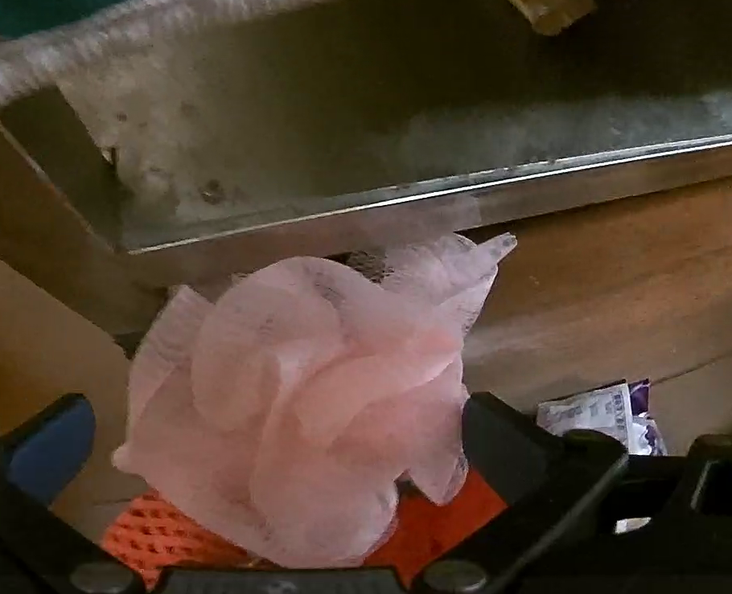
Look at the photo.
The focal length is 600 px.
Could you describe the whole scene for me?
A gripper with dark fingers reaches toward a bunched-up, sheer pink material, with something orange-red and partly textured beneath it. Behind it is a grey metal surface with a shiny edge above a brown side. A crinkled white and purple packet lies off to the right.

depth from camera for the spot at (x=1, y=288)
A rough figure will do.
278 mm.

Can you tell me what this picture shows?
A crumpled, thin pink sheet of material sits between dark gripper fingers, in front of a metal-edged structure with a brownish side.

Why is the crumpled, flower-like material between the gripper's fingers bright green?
It's pale pink, not green.

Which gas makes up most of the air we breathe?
Nitrogen

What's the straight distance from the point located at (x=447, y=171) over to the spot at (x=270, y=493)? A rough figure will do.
108 mm.

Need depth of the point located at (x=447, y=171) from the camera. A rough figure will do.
185 mm.

